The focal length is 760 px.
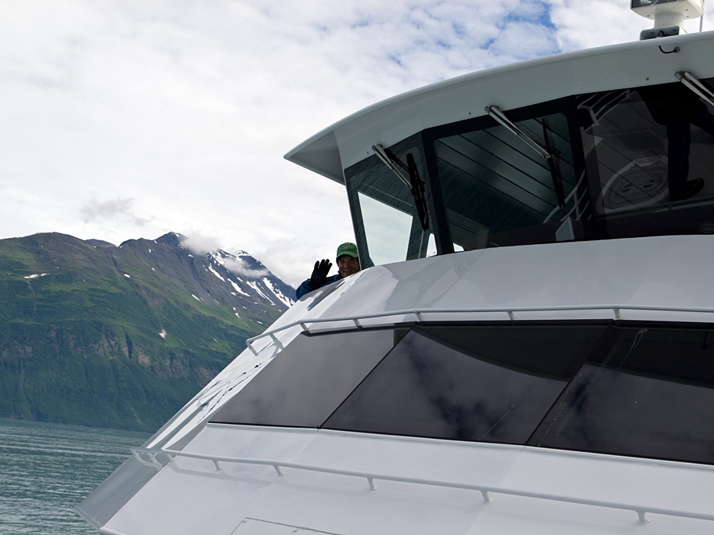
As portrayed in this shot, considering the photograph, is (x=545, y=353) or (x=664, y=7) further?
(x=664, y=7)

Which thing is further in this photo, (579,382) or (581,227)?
(581,227)

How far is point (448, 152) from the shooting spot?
5894mm

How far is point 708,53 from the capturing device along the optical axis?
4727 mm

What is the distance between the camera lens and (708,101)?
4833 mm

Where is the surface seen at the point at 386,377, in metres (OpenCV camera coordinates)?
(0.16, 0.61, 4.22)

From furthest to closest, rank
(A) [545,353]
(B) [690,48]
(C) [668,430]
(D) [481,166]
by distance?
(D) [481,166] > (B) [690,48] > (A) [545,353] > (C) [668,430]

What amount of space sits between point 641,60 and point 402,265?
6.92 ft

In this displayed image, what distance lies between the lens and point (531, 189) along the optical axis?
17.8 ft

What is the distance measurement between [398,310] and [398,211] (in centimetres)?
193

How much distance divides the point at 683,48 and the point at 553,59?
2.64ft

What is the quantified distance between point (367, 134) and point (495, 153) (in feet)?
4.34

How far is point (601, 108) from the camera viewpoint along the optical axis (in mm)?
5135

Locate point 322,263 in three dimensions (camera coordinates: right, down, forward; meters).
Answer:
(-0.30, -0.04, 6.77)

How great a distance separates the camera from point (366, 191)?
22.8ft

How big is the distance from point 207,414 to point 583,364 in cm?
244

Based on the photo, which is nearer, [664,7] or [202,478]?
[202,478]

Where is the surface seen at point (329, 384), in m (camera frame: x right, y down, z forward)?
(-0.16, 0.68, 4.42)

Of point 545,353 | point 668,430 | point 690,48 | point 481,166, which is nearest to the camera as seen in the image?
point 668,430

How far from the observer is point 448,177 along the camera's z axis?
5.97m

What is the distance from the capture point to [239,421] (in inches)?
178

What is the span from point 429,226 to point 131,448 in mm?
2802

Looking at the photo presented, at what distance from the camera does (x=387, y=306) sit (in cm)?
499
